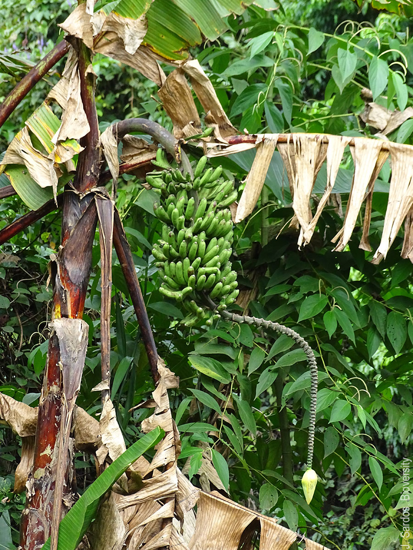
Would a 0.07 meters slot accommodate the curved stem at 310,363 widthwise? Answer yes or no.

yes

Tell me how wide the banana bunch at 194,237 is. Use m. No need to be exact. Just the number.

0.3

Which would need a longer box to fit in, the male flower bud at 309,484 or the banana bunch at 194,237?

banana bunch

